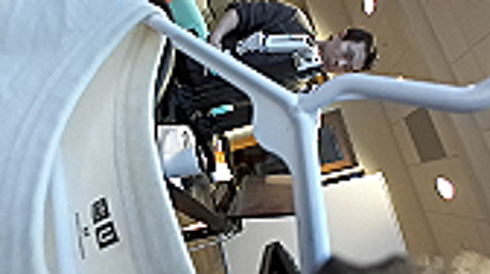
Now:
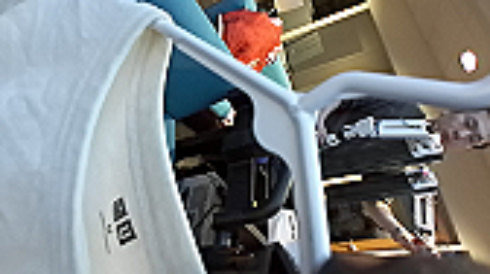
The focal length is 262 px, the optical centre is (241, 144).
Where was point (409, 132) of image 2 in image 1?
[292, 45]
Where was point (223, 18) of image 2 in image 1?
out of view
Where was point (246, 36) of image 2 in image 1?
out of view
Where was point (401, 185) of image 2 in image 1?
hidden
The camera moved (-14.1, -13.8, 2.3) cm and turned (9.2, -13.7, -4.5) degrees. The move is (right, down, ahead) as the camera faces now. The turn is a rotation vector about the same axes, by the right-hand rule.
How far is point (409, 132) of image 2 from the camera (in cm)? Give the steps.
Match in image 1: (292, 45)
Lens distortion: small
With the camera's turn undone = (292, 45) rotated by (-9.2, 13.7, 4.5) degrees = (364, 92)
Disparity in x = 364 - 409 = -45 px
Pixels from centre = 364 - 241 = 123 px
Depth = (focal length * move right - pixels from centre * move ahead) / disparity = (262 * (-14.1) - 123 * 2.3) / (-45) = (-3694.2 - 282.9) / (-45) = -3977.1 / (-45) = 88.4 cm
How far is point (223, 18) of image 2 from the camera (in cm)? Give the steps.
Match in image 1: out of view, so can't triangulate
Depth by eye: about 154.4 cm
